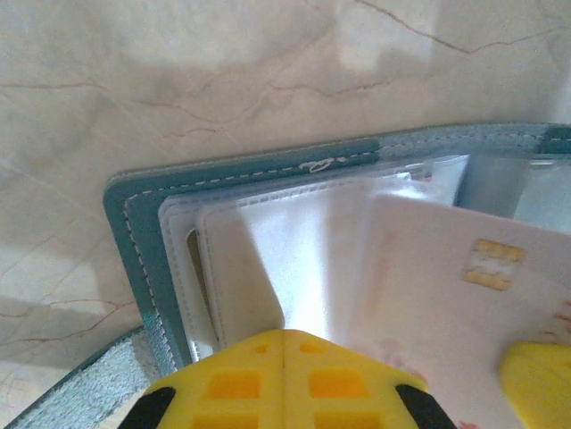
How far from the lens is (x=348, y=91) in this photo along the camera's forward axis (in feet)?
0.234

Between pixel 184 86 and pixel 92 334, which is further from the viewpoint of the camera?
pixel 92 334

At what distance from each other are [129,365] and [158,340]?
0.048 feet

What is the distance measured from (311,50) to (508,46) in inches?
1.85

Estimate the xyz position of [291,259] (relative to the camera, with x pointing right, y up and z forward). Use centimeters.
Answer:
(0.2, -1.0, 8.0)

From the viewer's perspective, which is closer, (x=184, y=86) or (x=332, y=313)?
(x=184, y=86)

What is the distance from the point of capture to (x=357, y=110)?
0.074m

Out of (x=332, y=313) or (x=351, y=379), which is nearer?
(x=351, y=379)

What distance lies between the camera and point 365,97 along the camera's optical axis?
7.3 cm

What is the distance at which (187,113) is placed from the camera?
0.210 ft

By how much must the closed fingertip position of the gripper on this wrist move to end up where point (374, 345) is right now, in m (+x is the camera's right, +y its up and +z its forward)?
(0.026, -0.001, 0.005)

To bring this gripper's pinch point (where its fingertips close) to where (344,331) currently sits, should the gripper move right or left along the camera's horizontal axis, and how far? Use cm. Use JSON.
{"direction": "right", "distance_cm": 1.8}

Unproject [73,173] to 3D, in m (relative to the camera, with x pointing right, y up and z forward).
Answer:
(-0.038, 0.008, 0.064)

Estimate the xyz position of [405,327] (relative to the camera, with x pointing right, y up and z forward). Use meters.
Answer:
(0.032, -0.029, 0.090)

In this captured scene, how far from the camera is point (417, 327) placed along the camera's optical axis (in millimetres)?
87

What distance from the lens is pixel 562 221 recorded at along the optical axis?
9.0 centimetres

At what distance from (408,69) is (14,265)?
0.090 meters

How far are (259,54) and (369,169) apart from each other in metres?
0.034

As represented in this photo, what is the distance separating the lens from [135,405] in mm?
58

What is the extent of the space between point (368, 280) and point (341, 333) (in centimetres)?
2.1

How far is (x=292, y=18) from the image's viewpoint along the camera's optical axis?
61 millimetres

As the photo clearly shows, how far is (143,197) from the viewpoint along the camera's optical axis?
66 millimetres

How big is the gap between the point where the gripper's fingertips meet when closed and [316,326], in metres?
0.011

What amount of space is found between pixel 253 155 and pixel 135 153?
0.075ft
